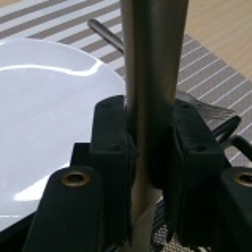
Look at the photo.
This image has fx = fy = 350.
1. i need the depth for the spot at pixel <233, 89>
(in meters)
around 0.354 meters
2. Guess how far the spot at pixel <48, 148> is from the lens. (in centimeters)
around 27.5 centimeters
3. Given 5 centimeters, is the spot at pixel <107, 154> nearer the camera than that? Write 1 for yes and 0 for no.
0
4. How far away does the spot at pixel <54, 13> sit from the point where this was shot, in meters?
around 0.385 meters
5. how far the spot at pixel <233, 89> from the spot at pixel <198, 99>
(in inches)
around 1.7 inches
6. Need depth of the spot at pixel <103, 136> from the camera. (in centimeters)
around 8.5 centimeters
